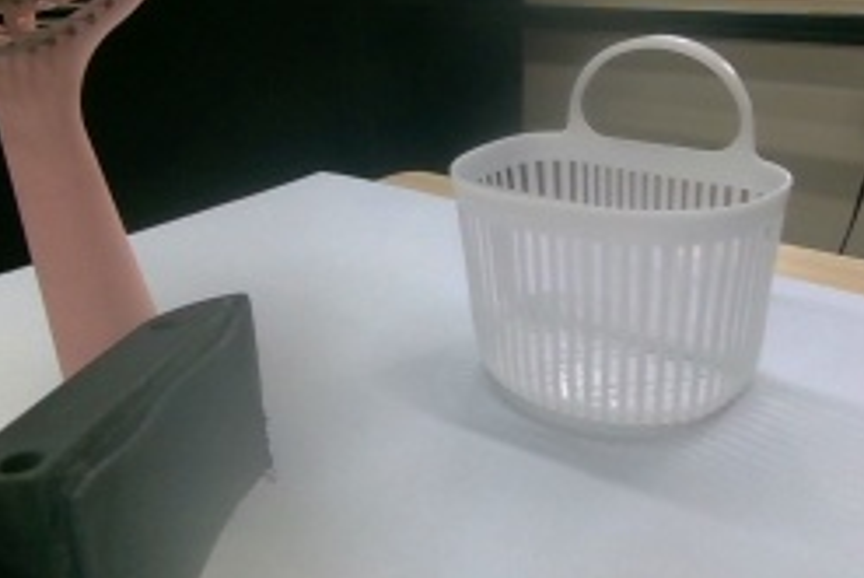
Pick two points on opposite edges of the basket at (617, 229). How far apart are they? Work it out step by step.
True size ≈ 12.5 cm
Edges: (468, 258), (782, 212)
Size in the image = √((782 - 468)² + (258 - 212)²) = 317 px
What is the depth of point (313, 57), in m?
1.19
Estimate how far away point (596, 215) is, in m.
0.26
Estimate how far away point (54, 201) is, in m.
0.17
